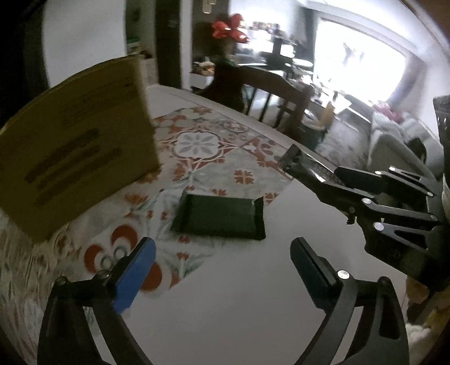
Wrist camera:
Along its longest axis, how long is the green packet (millimetres)? Tell me briefly. I'd say 92 mm.
Give me the direct distance from the cardboard box at (81, 141) to the green packet at (200, 214). (in millimetres) Tell me briefly. About 146 mm.
distance from camera to the cardboard box (millimetres)? Tell me briefly. 120 mm from the camera.
